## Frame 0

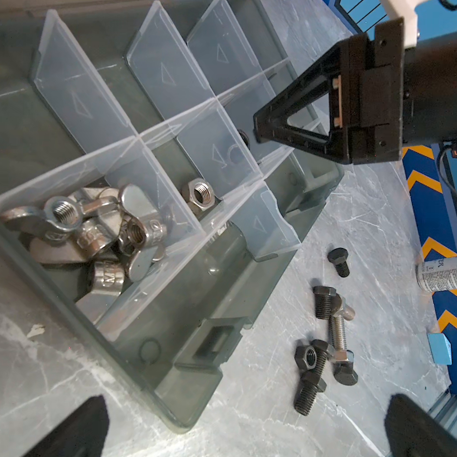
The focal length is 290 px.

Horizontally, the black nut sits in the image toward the right.
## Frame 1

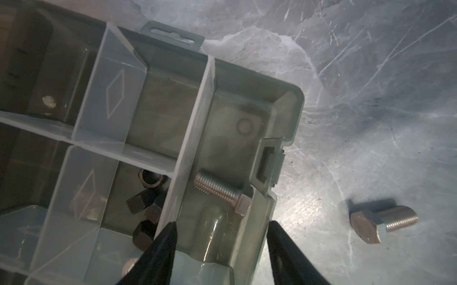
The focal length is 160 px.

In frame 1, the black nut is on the left.
